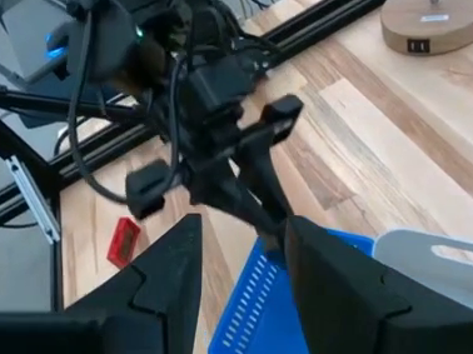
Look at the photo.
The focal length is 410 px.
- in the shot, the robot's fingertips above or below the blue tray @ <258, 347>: above
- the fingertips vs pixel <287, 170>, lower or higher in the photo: lower
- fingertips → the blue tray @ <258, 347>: 34.5 cm
